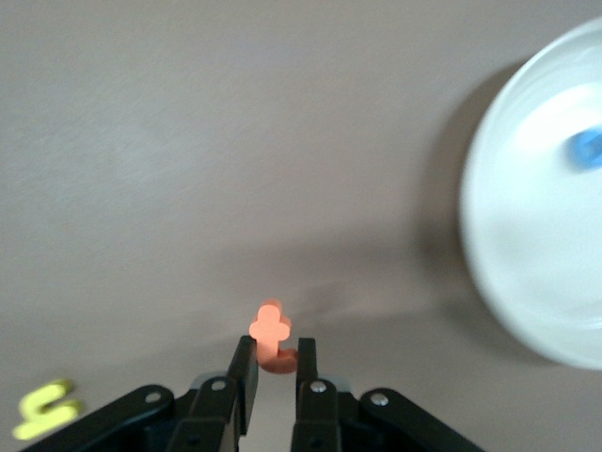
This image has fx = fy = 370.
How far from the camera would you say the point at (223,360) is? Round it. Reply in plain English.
Its depth is about 9 inches.
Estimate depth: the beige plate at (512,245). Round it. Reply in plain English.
Depth: 9 inches.
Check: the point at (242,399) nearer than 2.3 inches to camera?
no
